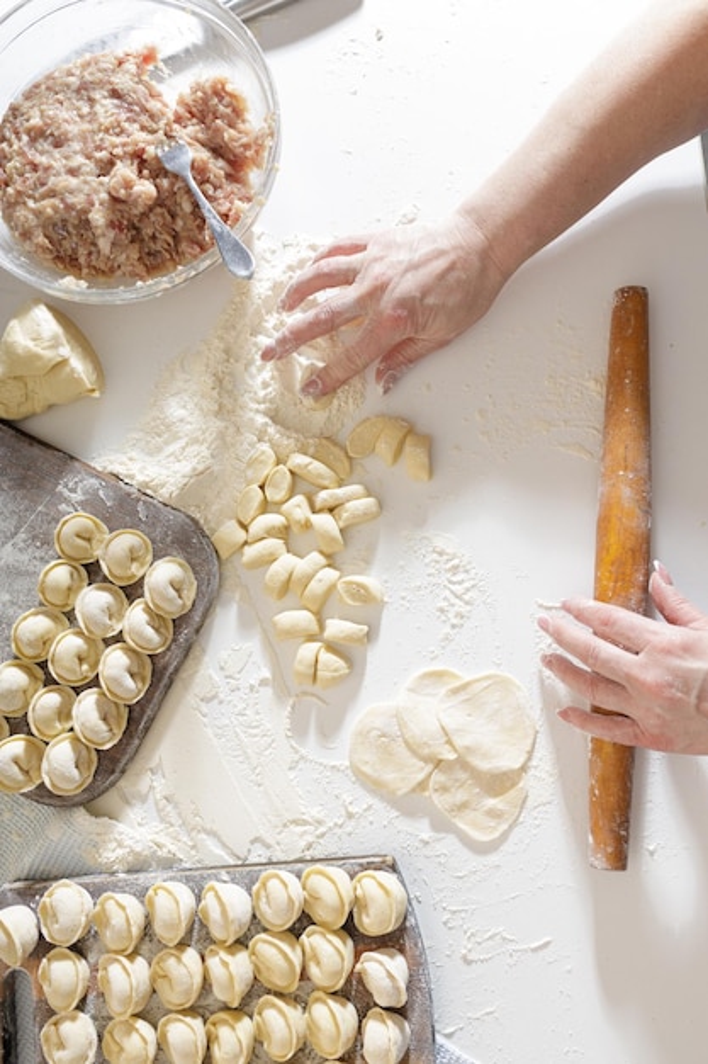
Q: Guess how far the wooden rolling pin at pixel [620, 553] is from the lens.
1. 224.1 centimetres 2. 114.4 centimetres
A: 2.
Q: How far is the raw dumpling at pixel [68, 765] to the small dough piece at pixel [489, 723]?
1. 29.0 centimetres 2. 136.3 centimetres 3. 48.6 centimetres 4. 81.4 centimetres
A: 1.
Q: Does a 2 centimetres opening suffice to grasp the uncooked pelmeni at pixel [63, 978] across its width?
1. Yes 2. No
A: 2.
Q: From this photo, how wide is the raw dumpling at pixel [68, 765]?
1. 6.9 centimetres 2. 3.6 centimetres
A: 2.
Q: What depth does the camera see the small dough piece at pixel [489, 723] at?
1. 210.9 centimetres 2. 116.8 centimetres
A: 2.
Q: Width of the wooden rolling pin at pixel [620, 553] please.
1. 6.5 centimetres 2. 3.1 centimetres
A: 2.
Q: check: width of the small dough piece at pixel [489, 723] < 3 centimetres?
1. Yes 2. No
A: 2.
